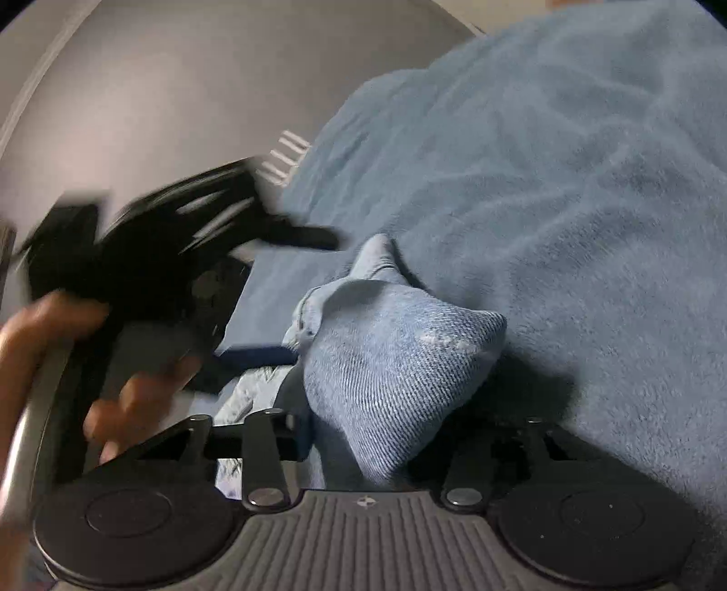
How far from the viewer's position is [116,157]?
1.437 metres

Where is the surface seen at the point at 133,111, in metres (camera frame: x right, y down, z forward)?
(-1.437, -1.262, 1.380)

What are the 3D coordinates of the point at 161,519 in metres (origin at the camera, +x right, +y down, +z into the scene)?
(-0.038, 0.037, 0.044)

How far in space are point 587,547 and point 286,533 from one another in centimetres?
5.2

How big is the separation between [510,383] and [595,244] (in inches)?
2.59

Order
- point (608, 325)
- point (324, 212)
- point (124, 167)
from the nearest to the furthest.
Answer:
point (608, 325) < point (324, 212) < point (124, 167)

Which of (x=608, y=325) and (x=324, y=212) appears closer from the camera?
(x=608, y=325)

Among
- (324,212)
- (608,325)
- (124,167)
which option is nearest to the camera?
(608,325)

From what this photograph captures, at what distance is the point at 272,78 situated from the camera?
5.134 ft

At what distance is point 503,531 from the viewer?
46 millimetres

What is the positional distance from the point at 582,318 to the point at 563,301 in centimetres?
1.2

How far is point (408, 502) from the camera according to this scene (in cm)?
5.8

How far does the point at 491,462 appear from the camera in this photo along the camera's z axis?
6.8 cm

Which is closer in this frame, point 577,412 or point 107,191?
point 577,412

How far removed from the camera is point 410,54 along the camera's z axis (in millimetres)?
1704

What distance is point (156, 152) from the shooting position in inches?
59.61

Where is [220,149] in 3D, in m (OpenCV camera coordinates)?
(-0.852, -0.969, 1.620)

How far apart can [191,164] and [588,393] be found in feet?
6.800

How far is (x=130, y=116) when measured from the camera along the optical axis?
138.5 centimetres

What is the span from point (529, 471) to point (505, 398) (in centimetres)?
6.2

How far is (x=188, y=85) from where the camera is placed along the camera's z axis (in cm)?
143.6

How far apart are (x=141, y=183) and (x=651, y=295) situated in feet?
7.201

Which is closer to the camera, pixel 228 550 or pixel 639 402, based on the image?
pixel 228 550
